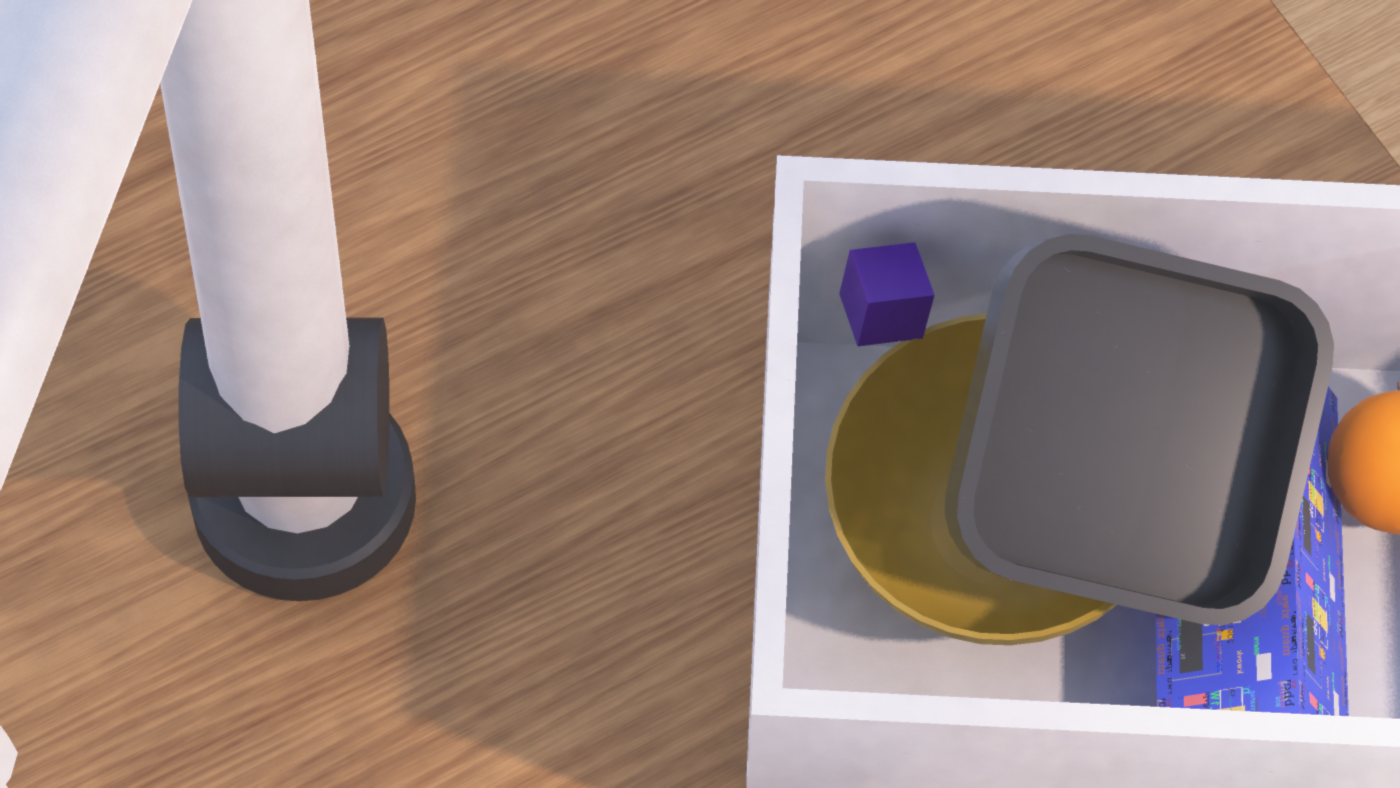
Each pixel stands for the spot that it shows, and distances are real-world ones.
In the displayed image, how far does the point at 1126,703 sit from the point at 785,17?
45.1cm

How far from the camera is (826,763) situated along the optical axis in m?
1.720

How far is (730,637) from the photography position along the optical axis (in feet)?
6.152

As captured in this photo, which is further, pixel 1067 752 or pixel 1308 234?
pixel 1308 234

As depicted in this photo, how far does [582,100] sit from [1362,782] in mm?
600

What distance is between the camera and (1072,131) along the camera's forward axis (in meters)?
2.020

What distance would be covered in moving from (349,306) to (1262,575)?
1.717 ft

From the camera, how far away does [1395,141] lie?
9.550 feet

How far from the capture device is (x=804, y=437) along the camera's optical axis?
6.318 feet

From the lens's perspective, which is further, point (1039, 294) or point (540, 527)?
point (540, 527)

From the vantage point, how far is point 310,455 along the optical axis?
177.5 centimetres

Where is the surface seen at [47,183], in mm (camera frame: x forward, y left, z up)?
(1350, 241, 78)

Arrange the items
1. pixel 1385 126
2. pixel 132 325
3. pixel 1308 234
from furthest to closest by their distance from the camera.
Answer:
pixel 1385 126
pixel 132 325
pixel 1308 234

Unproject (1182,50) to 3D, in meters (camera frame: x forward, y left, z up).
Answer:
(2.045, -0.271, 0.193)

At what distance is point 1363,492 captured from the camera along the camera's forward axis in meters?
1.827

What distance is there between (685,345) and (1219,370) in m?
0.313

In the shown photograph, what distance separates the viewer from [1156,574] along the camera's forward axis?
178.1 centimetres
